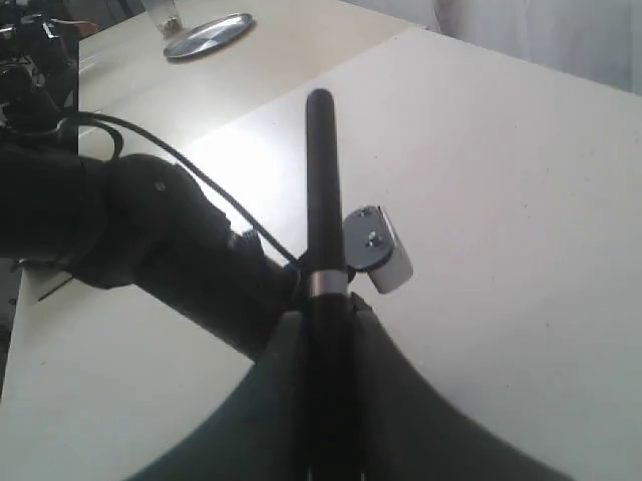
**Question:** Distance of the surface at 381,354 from the lens?
**Answer:** ~9.4 centimetres

**Question:** What depth does the camera see the surface at 89,100 at?
**Answer:** ~133.7 centimetres

**Question:** Q: distance between the surface at 249,346 and the surface at 505,42?
**Answer:** ~82.1 centimetres

**Question:** What's the distance to the surface at 224,226 from the camera position?
**Answer:** ~28.8 centimetres

**Question:** What is the depth value of the surface at 29,412?
**Answer:** ~49.6 centimetres

**Question:** Compared with the surface at 505,42, is the surface at 249,346 farther from the camera? Return a boolean.
**Answer:** false

**Question:** Depth to the surface at 447,170, please.
**Answer:** ~56.0 centimetres

